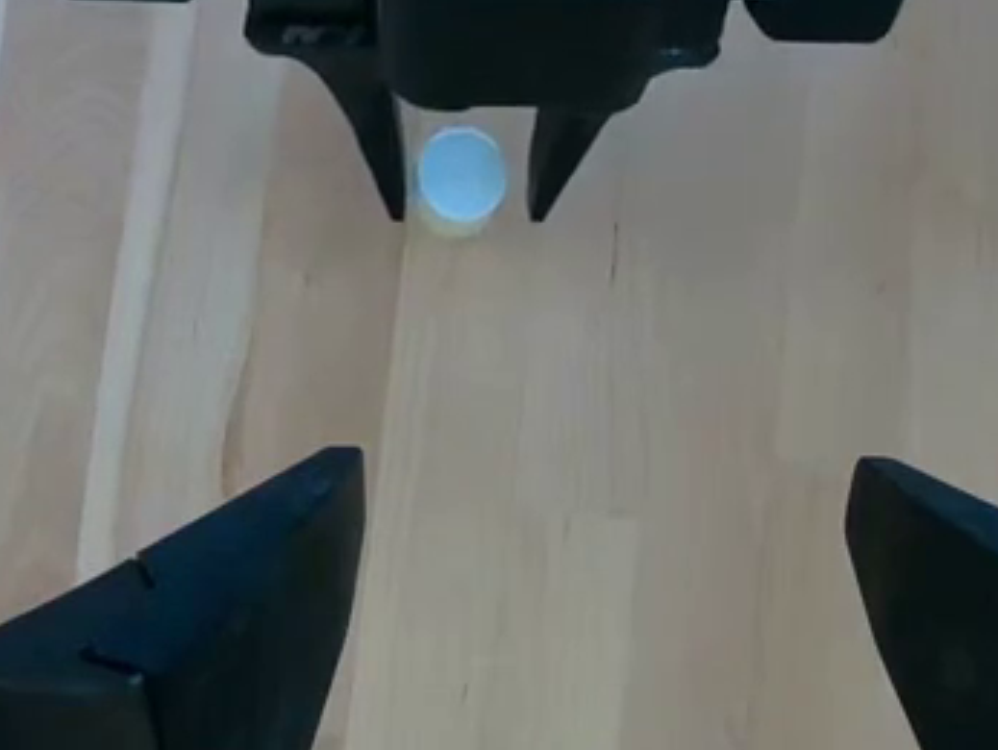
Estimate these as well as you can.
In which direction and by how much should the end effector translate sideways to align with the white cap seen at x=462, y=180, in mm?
left 29 millimeters
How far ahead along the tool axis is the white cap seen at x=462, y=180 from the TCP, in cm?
approximately 17.3 centimeters
